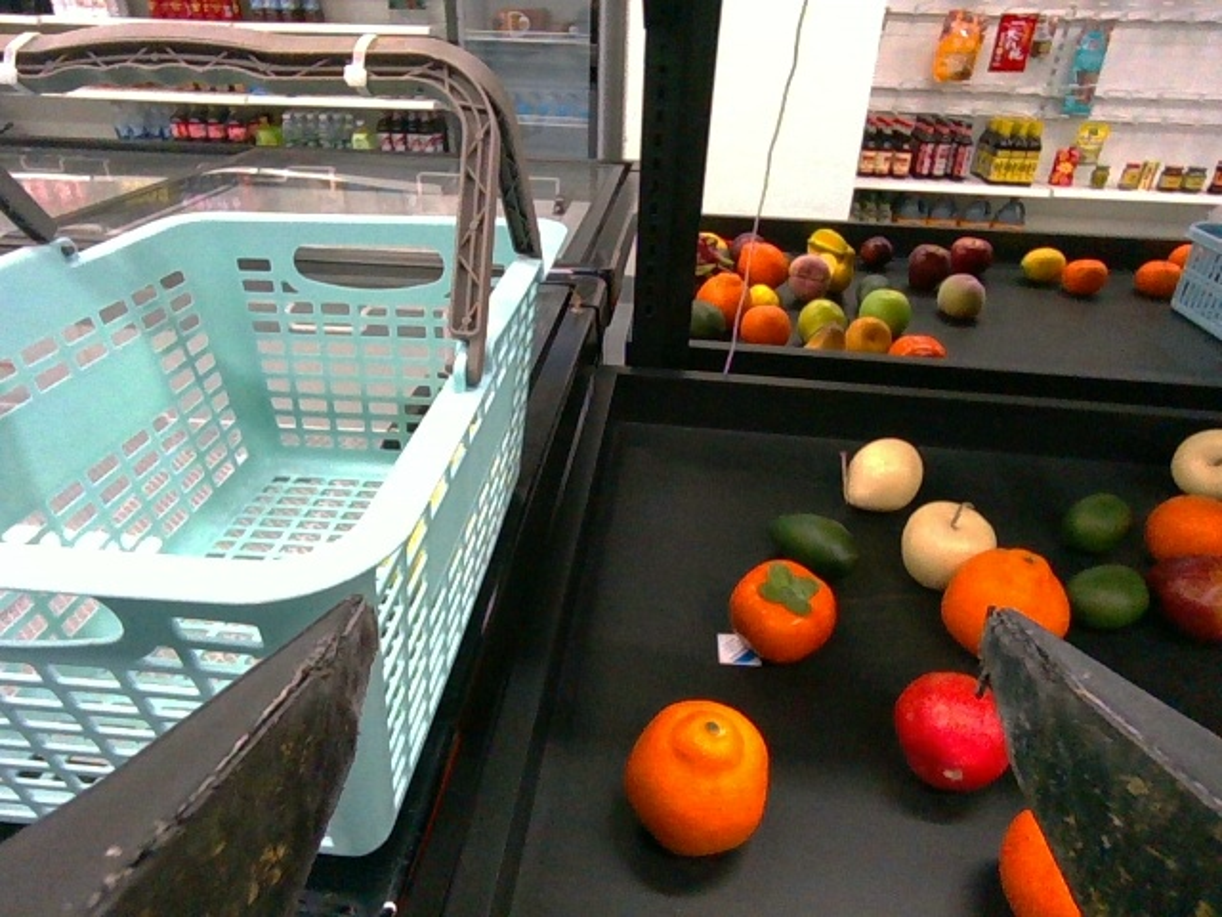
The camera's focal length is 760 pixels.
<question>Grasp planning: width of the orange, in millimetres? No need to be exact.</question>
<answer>~90 mm</answer>
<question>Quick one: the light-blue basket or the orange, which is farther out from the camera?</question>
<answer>the light-blue basket</answer>
